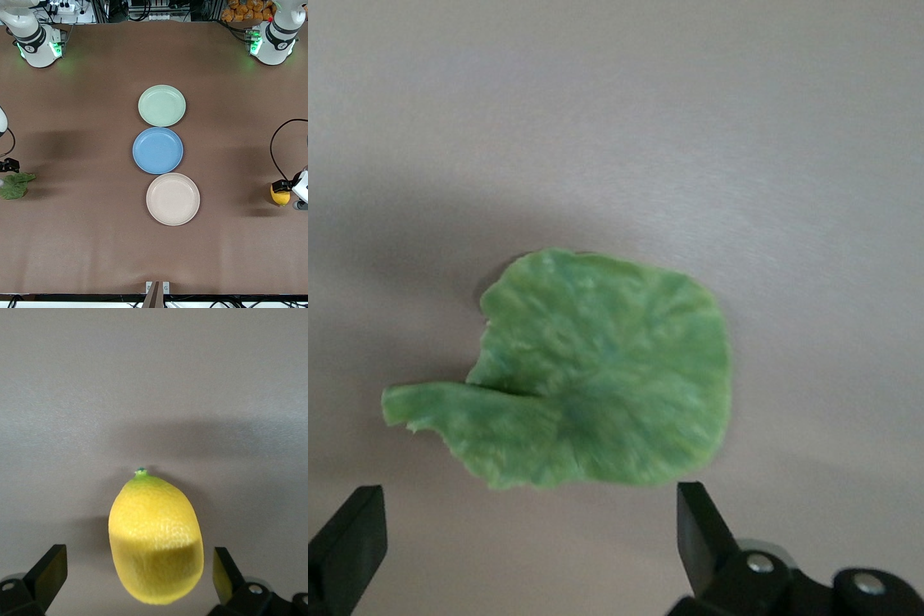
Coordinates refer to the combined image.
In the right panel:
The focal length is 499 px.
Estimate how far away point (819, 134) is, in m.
0.198
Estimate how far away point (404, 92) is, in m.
0.197
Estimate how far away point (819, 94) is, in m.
0.196
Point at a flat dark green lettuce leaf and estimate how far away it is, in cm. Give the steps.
Position in the image: (581, 375)
Endpoints: (552, 249), (559, 482)
Size in the image = √((559 − 552)² + (482 − 249)²) = 233 px
Actual size ≈ 10.3 cm
Distance = focal length × actual size / size in the image = 499 × 10.3 / 233 = 22.1 cm
